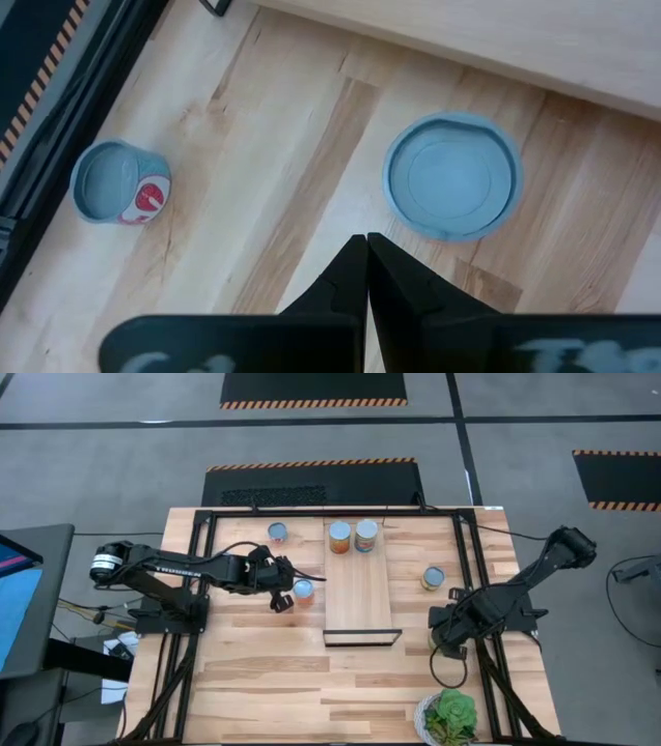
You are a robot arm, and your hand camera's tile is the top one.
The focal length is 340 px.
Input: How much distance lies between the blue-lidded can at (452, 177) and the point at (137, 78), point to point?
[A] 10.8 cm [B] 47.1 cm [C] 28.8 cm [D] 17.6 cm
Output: C
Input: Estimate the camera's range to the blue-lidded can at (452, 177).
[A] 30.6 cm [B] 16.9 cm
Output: B
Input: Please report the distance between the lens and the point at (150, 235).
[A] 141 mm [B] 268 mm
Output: B
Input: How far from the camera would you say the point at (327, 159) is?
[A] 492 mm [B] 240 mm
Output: B
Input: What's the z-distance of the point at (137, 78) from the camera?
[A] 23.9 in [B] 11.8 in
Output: B
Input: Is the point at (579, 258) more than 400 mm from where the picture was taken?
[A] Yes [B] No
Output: B
